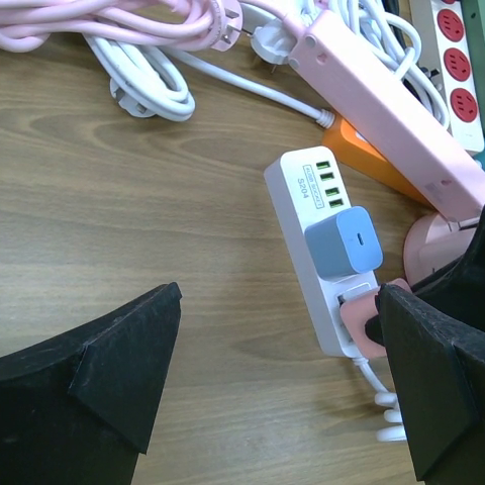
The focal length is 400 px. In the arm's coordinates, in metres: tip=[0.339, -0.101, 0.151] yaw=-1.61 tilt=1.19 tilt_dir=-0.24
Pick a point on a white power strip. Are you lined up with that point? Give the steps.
White power strip: pixel (437, 19)
Going straight down, the gripper lands at: (198, 318)
Offset right in the picture ~ 0.216 m
Offset up in the picture ~ 0.301 m
Picture right, in the arm's axes = (cos(yaw), sin(yaw)) = (cos(-1.61), sin(-1.61)) = (-0.039, -0.999)
Picture up, in the arm's axes = (-sin(yaw), cos(yaw)) = (0.999, -0.039)
Move = offset right * picture right + offset up * picture up = 0.216 * (-0.039, -0.999) + 0.301 * (0.999, -0.039) = (0.292, -0.228) m
New position = tip + move = (0.339, -0.101) + (0.292, -0.228) = (0.631, -0.329) m
Distance to move = sqrt(0.292**2 + (-0.228)**2) = 0.370 m
Lined up (within 0.02 m)? 0.370 >= 0.02, so no
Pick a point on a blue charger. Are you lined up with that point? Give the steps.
Blue charger: pixel (345, 247)
Going straight down, the gripper lands at: (198, 318)
Offset right in the picture ~ 0.073 m
Offset up in the picture ~ 0.040 m
Picture right, in the arm's axes = (cos(yaw), sin(yaw)) = (cos(-1.61), sin(-1.61)) = (-0.039, -0.999)
Picture up, in the arm's axes = (-sin(yaw), cos(yaw)) = (0.999, -0.039)
Move = offset right * picture right + offset up * picture up = 0.073 * (-0.039, -0.999) + 0.040 * (0.999, -0.039) = (0.037, -0.074) m
New position = tip + move = (0.339, -0.101) + (0.037, -0.074) = (0.376, -0.175) m
Distance to move = sqrt(0.037**2 + (-0.074)**2) = 0.083 m
Lined up (within 0.02 m)? 0.083 >= 0.02, so no
